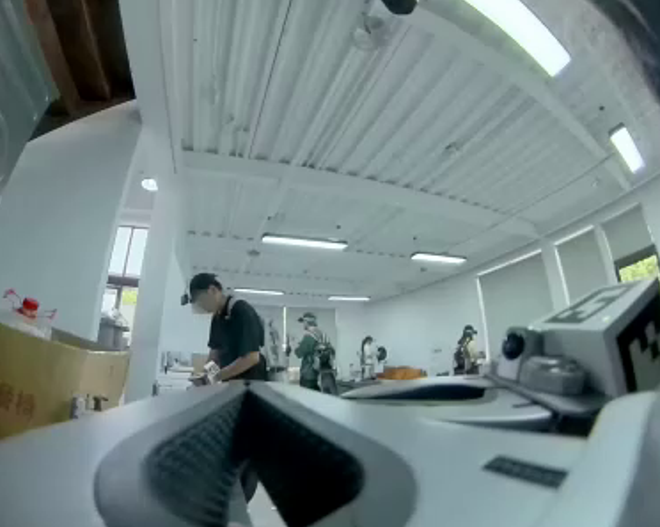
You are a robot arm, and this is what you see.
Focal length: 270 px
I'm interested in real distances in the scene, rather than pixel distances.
Judging from the image, how far is point (439, 64) from point (109, 384)? Tell me briefly.
roughly 8.6 feet
How far is point (348, 94) located from point (325, 254)? Tell me briefly.
approx 10.2 feet
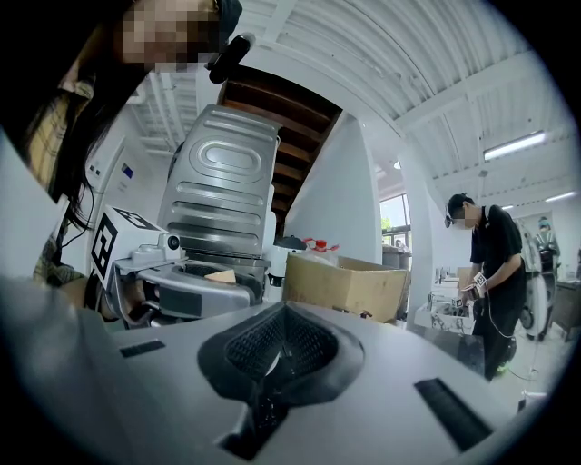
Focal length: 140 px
Judging from the image, how far is point (256, 136) from point (258, 226)? Tell me briefly.
roughly 1.7 feet
How far is point (233, 200) located from point (242, 118)? Tell me briefly.
approx 1.7 feet
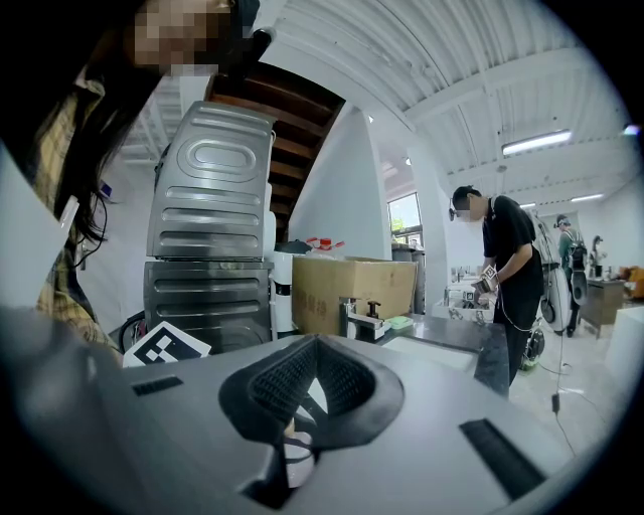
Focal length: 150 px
Judging from the image, how far is point (279, 227) from point (412, 318)? Tell me briefly.
roughly 6.6 feet
How far is point (248, 312) located from point (366, 231)? Tell me briefly.
approx 3.1 feet
